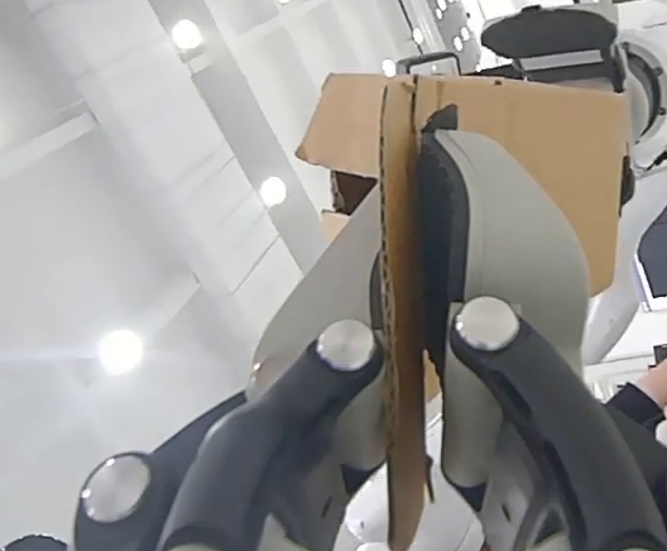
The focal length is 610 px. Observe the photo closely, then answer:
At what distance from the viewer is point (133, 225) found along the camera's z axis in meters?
4.733

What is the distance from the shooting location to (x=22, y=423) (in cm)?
415.0

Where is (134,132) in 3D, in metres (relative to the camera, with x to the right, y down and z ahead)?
(-1.423, -1.014, 4.397)

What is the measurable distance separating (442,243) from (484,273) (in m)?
0.013

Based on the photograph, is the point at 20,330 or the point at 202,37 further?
the point at 202,37

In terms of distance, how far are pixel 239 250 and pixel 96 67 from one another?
5.512ft

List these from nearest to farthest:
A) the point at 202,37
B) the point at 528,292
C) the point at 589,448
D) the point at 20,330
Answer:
the point at 589,448, the point at 528,292, the point at 20,330, the point at 202,37

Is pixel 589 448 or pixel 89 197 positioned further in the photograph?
pixel 89 197

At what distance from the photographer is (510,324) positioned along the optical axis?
8.4cm

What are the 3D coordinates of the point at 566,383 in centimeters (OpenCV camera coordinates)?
(2.9, 1.4, 7.8)

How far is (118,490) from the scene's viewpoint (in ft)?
0.270

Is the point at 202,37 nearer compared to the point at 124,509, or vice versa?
the point at 124,509

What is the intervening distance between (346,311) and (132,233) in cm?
488.0

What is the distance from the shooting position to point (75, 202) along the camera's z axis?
14.546 feet

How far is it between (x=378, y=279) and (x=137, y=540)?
0.050m

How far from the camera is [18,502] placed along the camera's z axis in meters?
4.117

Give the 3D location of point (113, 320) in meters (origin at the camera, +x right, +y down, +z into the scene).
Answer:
(-1.544, 0.287, 4.580)

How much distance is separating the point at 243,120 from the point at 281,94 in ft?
1.567

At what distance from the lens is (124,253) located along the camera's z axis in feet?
15.356

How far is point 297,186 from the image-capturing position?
532.2 cm

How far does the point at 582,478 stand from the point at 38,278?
4616 mm

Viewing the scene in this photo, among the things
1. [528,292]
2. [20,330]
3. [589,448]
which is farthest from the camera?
[20,330]

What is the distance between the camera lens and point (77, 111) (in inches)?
176.25
